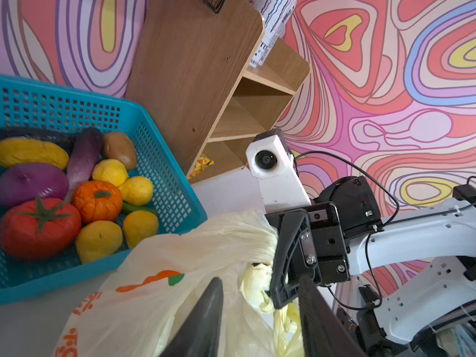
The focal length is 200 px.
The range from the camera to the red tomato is 26 cm.
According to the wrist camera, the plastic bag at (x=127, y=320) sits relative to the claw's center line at 7 cm down.
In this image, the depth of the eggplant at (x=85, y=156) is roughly 38 cm.
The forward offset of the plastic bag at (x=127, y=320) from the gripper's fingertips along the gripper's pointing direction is 3 cm.
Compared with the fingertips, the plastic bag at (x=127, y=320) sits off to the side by 10 cm left.
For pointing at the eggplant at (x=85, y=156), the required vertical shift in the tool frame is down.
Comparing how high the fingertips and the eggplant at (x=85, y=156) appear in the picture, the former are lower.
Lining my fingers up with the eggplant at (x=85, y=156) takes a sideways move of 33 cm left.
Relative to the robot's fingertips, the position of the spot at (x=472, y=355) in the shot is lower.
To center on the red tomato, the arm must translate left.
